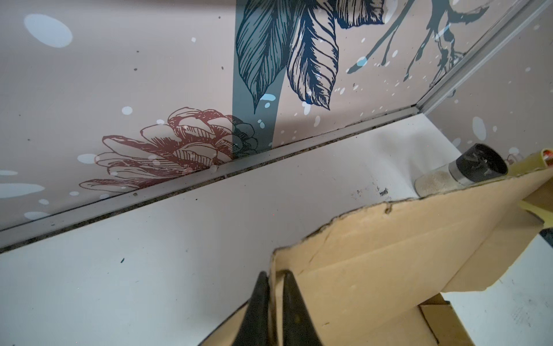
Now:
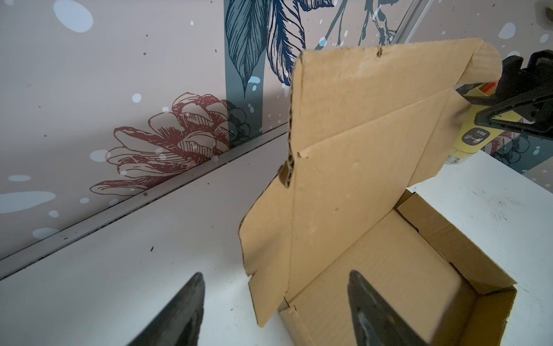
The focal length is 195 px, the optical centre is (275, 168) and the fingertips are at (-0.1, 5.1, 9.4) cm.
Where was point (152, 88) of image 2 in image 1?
[145, 102]
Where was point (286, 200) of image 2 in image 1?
out of view
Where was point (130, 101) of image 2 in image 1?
[119, 113]
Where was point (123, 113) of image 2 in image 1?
[113, 123]
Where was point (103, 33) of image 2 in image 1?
[86, 48]
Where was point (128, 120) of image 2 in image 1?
[118, 129]
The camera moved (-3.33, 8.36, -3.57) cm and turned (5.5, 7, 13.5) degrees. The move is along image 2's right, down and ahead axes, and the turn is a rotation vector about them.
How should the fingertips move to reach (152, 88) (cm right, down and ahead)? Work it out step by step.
Match in image 1: (145, 102)
Lens distortion: small
With the camera's turn undone = (145, 102) rotated by (-5.5, -7, -13.5) degrees = (100, 154)
Shift in y = 154 - 88 = 66 px
Pixels from centre = 154 - 168 = -14 px
Depth = (focal length · move down - pixels from centre · move ahead) / shift = (195 · 8.36 - (-14) · (-3.57)) / 66 = (1630.2 - 49.98) / 66 = 1580.22 / 66 = 23.9 cm
Right of the camera ≈ -15.1 cm
Down from the camera ≈ -9.2 cm
From the fingertips = (right, down, depth) - fingertips = (-15.1, -9.2, 23.9) - (-0.1, 5.1, 9.4) = (-15.0, -14.3, 14.5) cm
Would closing now pinch that exact spot? no
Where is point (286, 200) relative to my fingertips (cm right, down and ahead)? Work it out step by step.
Match in image 1: out of view, so can't triangulate
Estimated depth ≈ 11.7 cm
Right of the camera = (x - centre x) · depth / focal length = (286 - 275) · 11.7 / 195 = 0.7 cm
Down from the camera = (y - centre y) · depth / focal length = (200 - 168) · 11.7 / 195 = 1.9 cm
From the fingertips = (right, down, depth) - fingertips = (0.7, 1.9, 11.7) - (-0.1, 5.1, 9.4) = (0.8, -3.2, 2.3) cm
Would closing now pinch that exact spot? no
